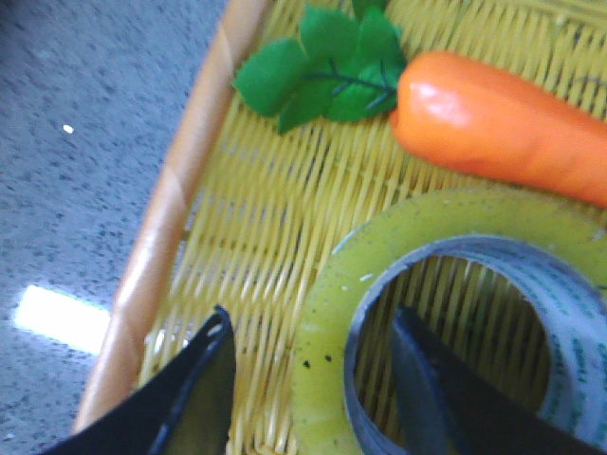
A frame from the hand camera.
With the spot at pixel 472,371 set to zero depth, the spot at pixel 550,302 sits at 7.5 centimeters.
As for the spot at pixel 555,67 and the spot at pixel 279,125, the farther away is the spot at pixel 555,67.
The real-world distance between the spot at pixel 321,313 and the spot at pixel 279,125 is approximately 7.2 centimeters.
Of the spot at pixel 32,289 and the spot at pixel 321,313, the lower depth value goes to the spot at pixel 321,313.
